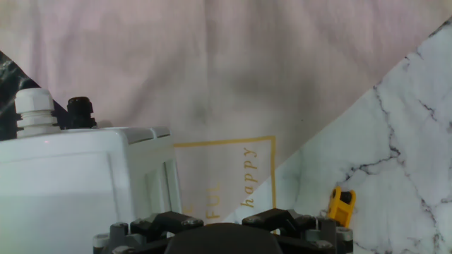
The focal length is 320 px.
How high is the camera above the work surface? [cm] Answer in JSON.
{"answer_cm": 42.3}
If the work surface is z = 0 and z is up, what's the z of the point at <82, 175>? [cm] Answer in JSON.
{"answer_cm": 21.7}
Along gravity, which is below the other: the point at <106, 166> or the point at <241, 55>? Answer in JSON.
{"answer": "point at <241, 55>"}
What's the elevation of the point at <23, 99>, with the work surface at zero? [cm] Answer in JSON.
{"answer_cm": 18.2}
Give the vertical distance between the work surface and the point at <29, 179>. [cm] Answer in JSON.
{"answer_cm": 21.5}
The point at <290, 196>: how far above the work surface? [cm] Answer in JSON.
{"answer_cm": 0.0}
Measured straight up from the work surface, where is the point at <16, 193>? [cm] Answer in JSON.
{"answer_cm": 21.5}
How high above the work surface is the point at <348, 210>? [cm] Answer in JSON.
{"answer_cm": 2.0}
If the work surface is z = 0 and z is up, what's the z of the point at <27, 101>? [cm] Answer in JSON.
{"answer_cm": 18.2}
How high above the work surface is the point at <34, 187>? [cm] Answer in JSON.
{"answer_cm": 21.5}
